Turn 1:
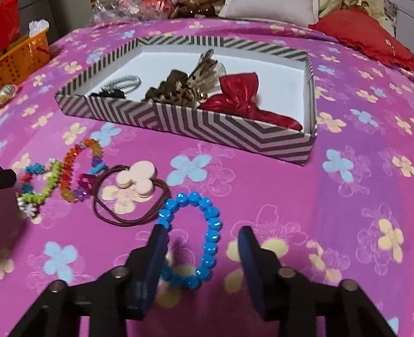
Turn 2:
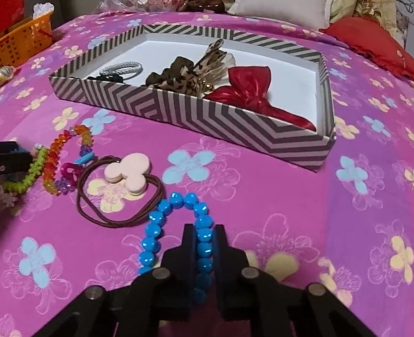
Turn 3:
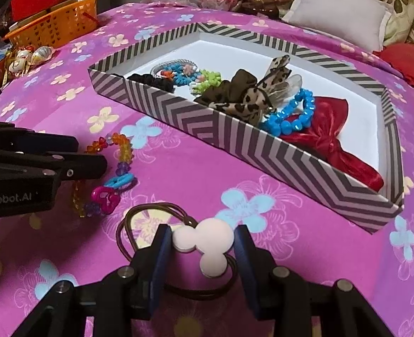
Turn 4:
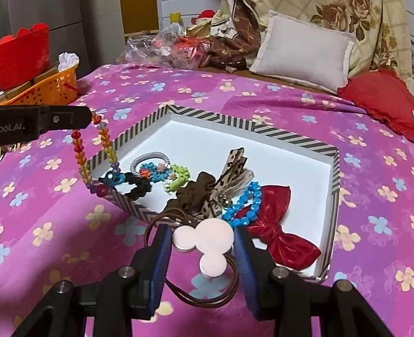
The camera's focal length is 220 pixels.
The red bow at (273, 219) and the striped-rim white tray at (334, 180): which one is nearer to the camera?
red bow

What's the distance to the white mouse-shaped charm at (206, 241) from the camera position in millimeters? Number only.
119

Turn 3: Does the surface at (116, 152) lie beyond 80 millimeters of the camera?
Yes.

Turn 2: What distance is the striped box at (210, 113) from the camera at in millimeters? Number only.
163

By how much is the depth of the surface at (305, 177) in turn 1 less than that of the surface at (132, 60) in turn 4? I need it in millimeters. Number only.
686

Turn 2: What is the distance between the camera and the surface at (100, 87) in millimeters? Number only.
187

